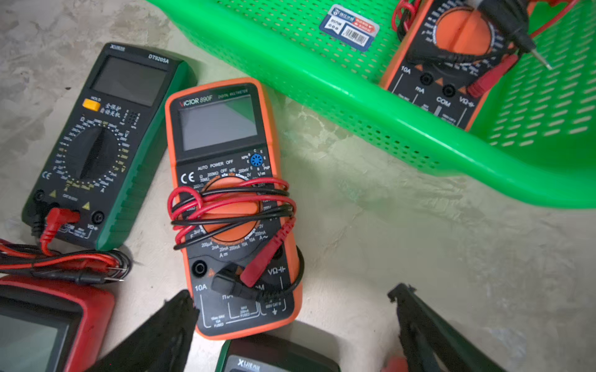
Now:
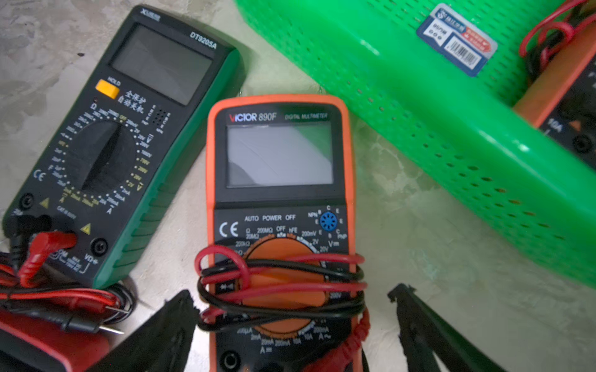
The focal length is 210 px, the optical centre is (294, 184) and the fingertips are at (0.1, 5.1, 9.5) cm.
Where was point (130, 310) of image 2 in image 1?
[128, 269]
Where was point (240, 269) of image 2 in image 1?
[196, 198]
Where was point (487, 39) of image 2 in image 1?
[371, 23]
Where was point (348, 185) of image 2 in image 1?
[267, 133]
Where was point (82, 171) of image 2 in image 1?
[78, 166]
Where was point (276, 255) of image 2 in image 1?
[221, 187]
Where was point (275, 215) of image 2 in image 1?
[218, 162]
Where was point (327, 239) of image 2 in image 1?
[256, 172]
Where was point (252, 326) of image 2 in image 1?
[211, 239]
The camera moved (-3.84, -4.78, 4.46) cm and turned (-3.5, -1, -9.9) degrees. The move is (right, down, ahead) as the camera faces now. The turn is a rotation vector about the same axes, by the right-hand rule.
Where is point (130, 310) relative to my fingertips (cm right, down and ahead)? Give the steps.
In image 1: (128, 269)
Lens distortion: small
Corrected for the turn = (128, 269) rotated by (3.5, 1, 9.9) degrees = (126, 225)
Shift in y = 225 - 310 = -85 px
Pixels from centre = 225 - 184 = 41 px
Depth = (focal length · move down - pixels from centre · move ahead) / shift = (210 · (-4.78) - 41 · 4.46) / (-85) = (-1003.8 - 182.86) / (-85) = -1186.66 / (-85) = 14.0 cm
Right of the camera ≈ -11.0 cm
Down from the camera ≈ 7.9 cm
Offset = (right, down, depth) - fingertips = (-11.0, 7.9, 14.0) - (0.1, 5.1, 9.5) = (-11.1, 2.8, 4.5) cm
Would closing now pinch that exact spot? no
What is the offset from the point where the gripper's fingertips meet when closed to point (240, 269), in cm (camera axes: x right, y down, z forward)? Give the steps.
In image 1: (196, 198)
Lens distortion: small
Corrected for the turn = (196, 198) rotated by (3.5, 1, 9.9) degrees = (201, 169)
Shift in y = 169 - 269 = -100 px
Pixels from centre = 169 - 184 = -15 px
Depth = (focal length · move down - pixels from centre · move ahead) / shift = (210 · (-4.78) - (-15) · 4.46) / (-100) = (-1003.8 - (-66.9)) / (-100) = -936.9 / (-100) = 9.4 cm
Right of the camera ≈ -2.4 cm
Down from the camera ≈ 3.6 cm
Offset = (right, down, depth) - fingertips = (-2.4, 3.6, 9.4) - (0.1, 5.1, 9.5) = (-2.5, -1.5, -0.1) cm
Would closing now pinch that exact spot? maybe
